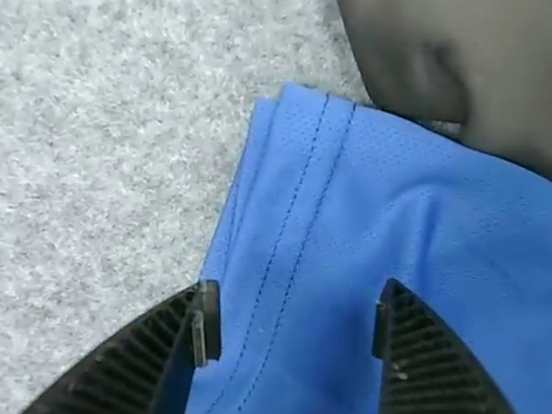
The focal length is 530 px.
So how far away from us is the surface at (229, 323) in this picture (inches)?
5.4 inches
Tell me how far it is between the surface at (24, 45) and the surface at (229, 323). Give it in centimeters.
9.0 centimeters
